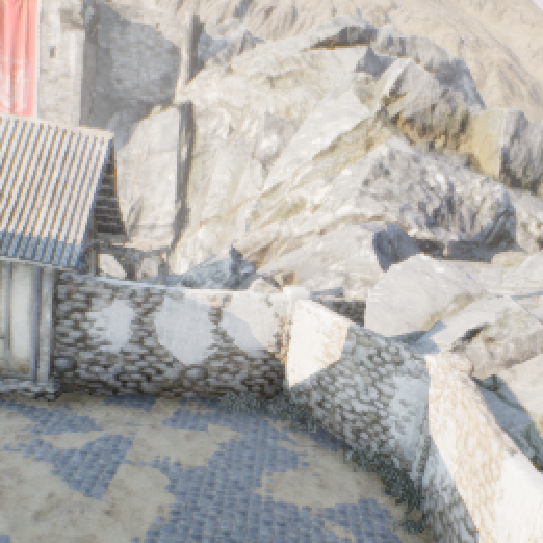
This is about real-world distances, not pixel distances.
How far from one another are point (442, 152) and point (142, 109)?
24632mm

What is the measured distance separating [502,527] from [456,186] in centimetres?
2327

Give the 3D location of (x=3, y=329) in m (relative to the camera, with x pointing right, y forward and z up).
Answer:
(-6.31, 16.79, -1.50)

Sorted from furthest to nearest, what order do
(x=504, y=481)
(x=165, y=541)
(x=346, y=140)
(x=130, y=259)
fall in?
(x=346, y=140) → (x=130, y=259) → (x=165, y=541) → (x=504, y=481)

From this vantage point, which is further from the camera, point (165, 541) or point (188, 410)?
point (188, 410)

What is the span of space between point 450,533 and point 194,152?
1569 inches

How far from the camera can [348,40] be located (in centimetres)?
5042

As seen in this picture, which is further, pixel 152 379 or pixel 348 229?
pixel 348 229

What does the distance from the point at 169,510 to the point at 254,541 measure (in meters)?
1.81

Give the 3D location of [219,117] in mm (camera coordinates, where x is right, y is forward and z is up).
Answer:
(-3241, 48310, 10258)

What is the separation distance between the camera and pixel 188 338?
17891 millimetres

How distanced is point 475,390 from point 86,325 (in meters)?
9.79

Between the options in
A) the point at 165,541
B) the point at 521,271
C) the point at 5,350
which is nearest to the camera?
the point at 165,541

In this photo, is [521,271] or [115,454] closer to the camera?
[115,454]

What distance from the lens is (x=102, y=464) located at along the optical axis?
13.9m

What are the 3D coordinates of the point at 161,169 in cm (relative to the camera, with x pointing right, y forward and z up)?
(-721, 4812, 666)

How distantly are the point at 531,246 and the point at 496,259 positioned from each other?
2524 mm

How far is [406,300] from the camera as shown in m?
18.9

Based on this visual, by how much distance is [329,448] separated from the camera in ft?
52.6

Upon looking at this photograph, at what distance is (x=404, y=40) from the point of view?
53264 millimetres

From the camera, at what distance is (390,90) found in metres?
36.7

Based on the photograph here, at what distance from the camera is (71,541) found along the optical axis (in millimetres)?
11119

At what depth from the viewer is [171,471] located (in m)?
14.0
